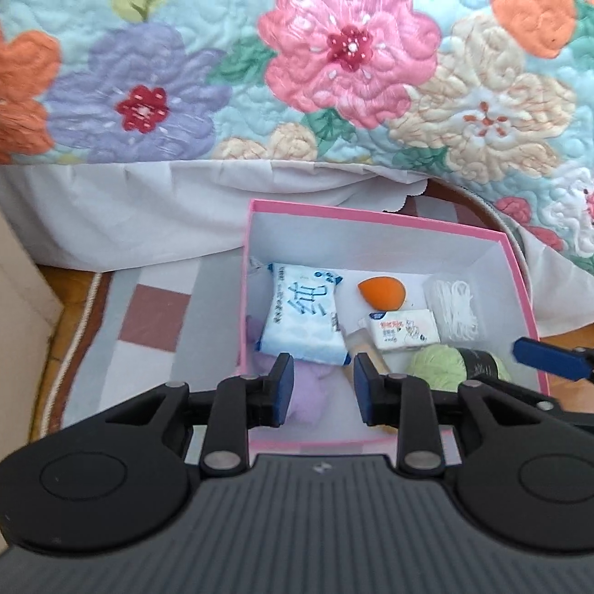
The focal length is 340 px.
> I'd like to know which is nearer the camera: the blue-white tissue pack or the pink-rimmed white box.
the blue-white tissue pack
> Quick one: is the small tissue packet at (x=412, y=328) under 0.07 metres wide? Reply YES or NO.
YES
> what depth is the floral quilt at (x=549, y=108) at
0.205 metres
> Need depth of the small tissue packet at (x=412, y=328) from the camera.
0.369 metres
